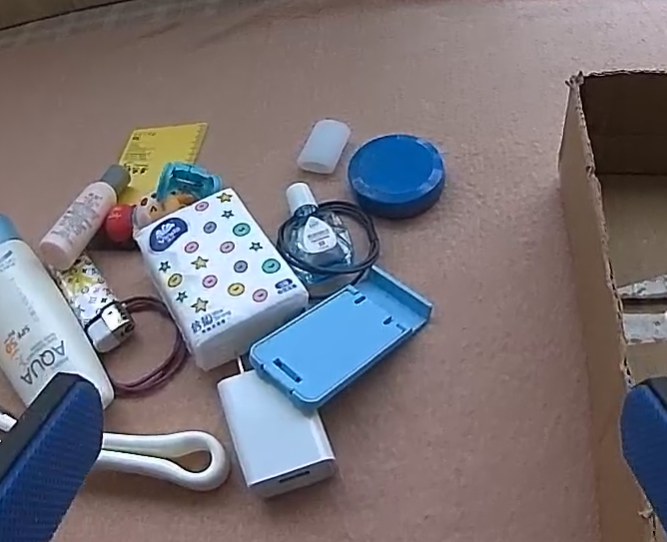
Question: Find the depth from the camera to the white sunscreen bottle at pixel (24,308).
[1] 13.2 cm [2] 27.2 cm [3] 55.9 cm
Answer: [2]

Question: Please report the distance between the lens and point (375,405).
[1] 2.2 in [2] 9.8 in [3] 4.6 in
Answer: [2]

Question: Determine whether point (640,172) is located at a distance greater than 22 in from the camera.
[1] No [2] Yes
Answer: [1]

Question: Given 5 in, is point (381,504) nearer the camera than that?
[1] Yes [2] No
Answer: [2]

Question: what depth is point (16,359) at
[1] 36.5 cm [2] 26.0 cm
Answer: [2]

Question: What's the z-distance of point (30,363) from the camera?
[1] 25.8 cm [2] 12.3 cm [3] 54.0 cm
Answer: [1]

